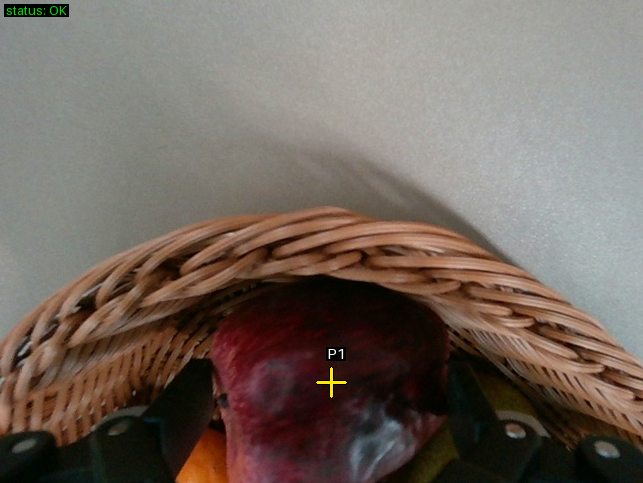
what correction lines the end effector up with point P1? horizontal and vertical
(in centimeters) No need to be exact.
0 right; 2 up
